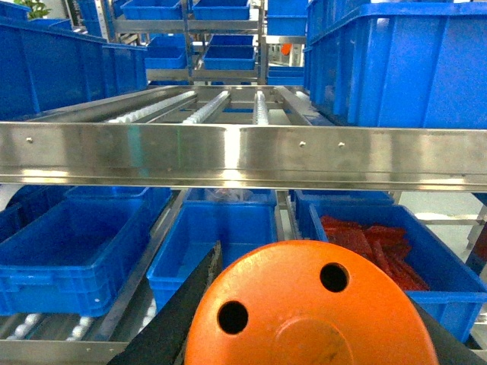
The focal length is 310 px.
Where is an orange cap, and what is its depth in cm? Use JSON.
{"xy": [298, 302], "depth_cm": 7.0}
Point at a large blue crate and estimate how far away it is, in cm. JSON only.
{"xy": [244, 228], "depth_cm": 112.1}
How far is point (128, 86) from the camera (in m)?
1.089
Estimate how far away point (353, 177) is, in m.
0.468
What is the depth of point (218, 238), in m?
1.139
